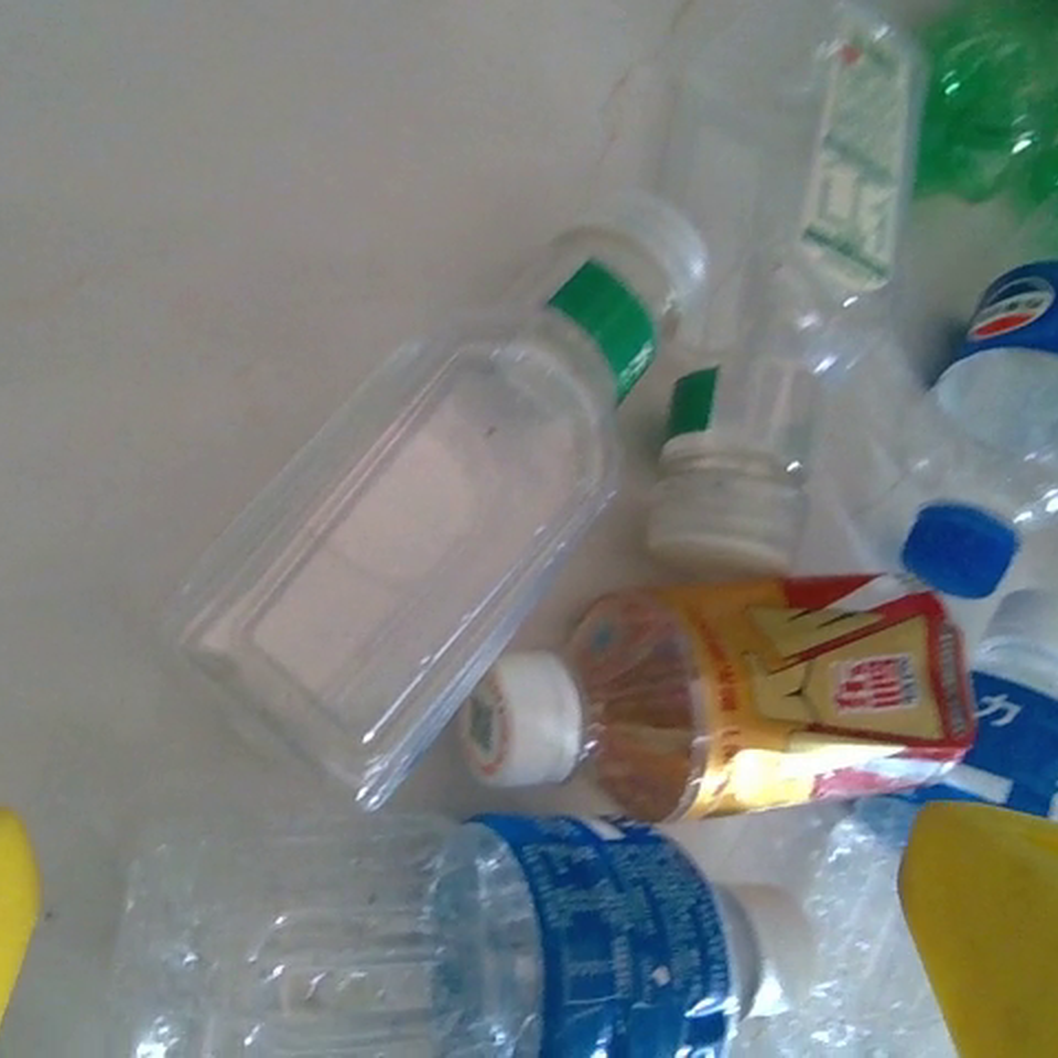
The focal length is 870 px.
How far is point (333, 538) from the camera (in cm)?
15.9
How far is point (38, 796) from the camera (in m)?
0.184
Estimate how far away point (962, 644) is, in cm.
22.6
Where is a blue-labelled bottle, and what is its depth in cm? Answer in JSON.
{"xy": [516, 924], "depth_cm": 17.3}
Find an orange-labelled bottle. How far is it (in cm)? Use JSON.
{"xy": [748, 706], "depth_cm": 19.4}
